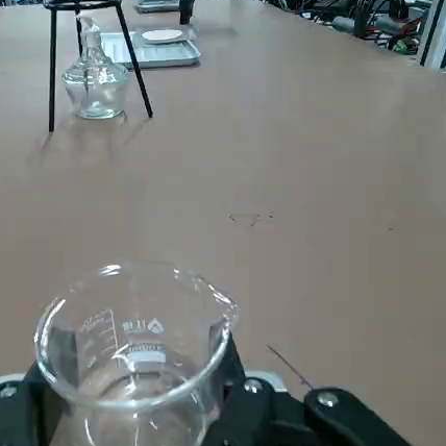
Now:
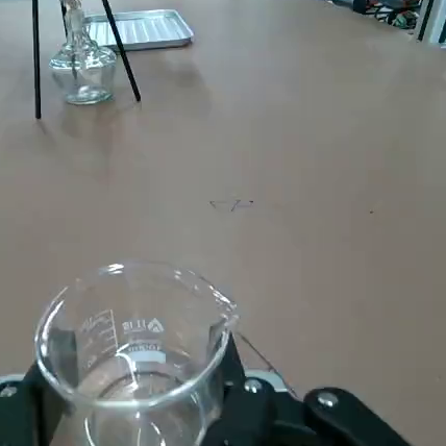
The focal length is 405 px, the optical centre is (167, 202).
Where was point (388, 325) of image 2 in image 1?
[415, 341]
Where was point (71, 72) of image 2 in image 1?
[83, 87]
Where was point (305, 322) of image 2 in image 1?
[332, 337]
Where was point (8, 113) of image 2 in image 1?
[19, 125]
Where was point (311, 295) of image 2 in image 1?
[335, 310]
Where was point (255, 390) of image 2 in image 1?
on the gripper
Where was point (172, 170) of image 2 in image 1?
[187, 184]
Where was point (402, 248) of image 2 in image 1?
[422, 265]
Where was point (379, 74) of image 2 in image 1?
[384, 97]
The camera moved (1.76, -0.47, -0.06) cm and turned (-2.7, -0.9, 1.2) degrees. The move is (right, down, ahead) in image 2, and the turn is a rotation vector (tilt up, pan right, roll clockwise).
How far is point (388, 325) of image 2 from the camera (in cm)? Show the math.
Same point in image 1: (415, 341)
Lens distortion: small
Corrected for the turn = (415, 341) rotated by (2.7, 0.9, -1.2) degrees = (423, 316)
Disparity in x = 423 - 388 = 35 px
Pixels from centre = 423 - 167 = 256 px
Depth = (focal length * move right - pixels from centre * move ahead) / disparity = (405 * 1.76 - 256 * (-0.06)) / 35 = (712.8 - (-15.36)) / 35 = 728.16 / 35 = 20.8 cm
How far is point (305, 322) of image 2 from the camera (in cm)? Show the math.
Same point in image 1: (332, 337)
Lens distortion: small
Corrected for the turn = (332, 337) rotated by (2.7, 0.9, -1.2) degrees = (340, 313)
Disparity in x = 340 - 305 = 35 px
Pixels from centre = 340 - 167 = 173 px
Depth = (focal length * move right - pixels from centre * move ahead) / disparity = (405 * 1.76 - 173 * (-0.06)) / 35 = (712.8 - (-10.38)) / 35 = 723.18 / 35 = 20.7 cm
